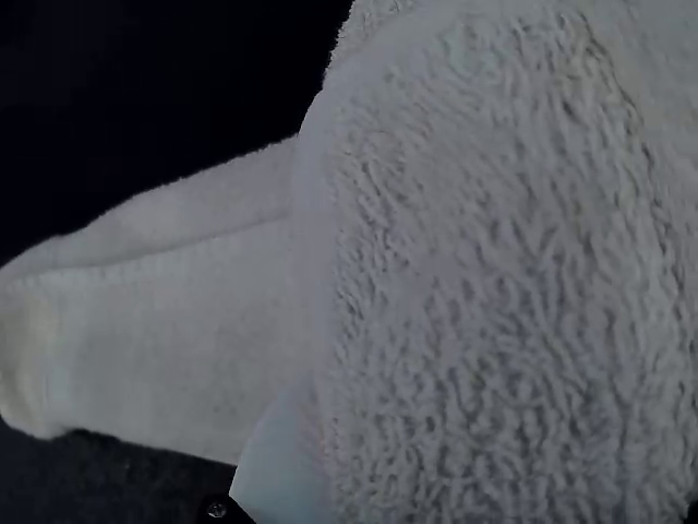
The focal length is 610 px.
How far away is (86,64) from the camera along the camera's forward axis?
1.095ft

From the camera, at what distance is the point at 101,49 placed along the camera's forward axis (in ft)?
1.069

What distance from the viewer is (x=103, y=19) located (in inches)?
13.36

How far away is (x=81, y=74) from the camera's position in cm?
33.5

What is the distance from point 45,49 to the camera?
399 mm
